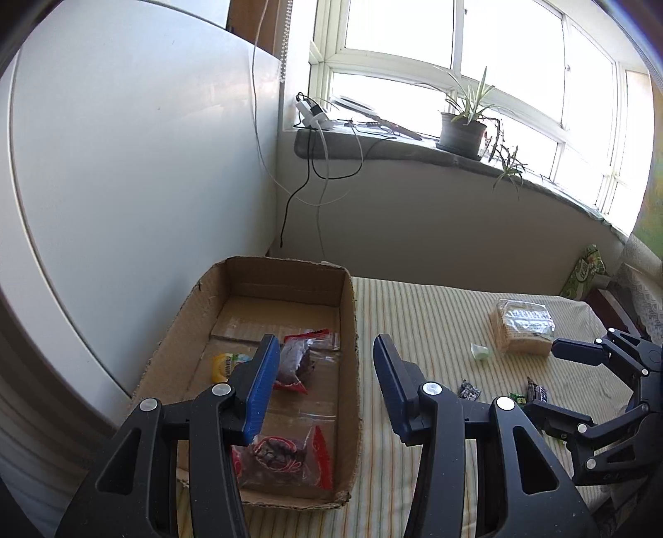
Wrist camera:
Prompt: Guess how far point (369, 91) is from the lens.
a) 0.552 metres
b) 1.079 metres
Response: b)

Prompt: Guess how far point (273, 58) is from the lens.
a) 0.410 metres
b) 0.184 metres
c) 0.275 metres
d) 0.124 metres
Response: a)

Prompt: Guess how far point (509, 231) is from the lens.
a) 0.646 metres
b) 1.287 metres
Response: a)

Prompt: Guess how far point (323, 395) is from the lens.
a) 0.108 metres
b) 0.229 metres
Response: b)

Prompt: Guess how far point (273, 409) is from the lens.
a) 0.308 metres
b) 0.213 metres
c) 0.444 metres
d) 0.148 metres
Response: b)

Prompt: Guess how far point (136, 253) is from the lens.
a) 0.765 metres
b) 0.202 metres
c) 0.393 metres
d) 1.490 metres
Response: b)

